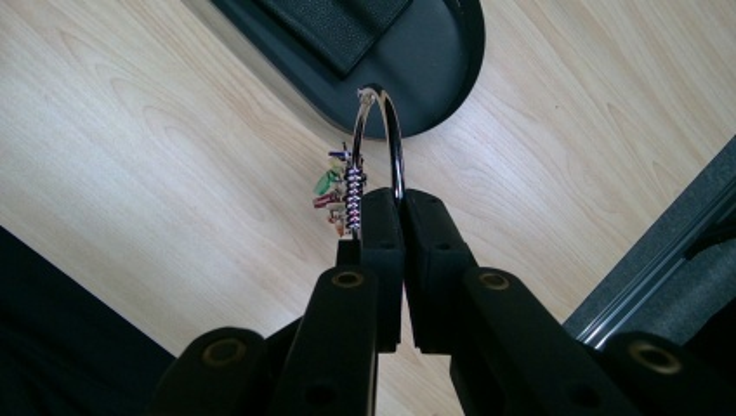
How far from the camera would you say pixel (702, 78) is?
about 36.0 cm
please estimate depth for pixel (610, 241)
about 36.5 cm
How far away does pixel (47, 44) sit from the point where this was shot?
about 27.5 cm
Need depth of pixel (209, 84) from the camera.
about 29.5 cm
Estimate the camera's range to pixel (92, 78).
about 28.2 cm
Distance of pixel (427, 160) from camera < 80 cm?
yes
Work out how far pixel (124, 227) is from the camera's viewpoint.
about 29.7 cm
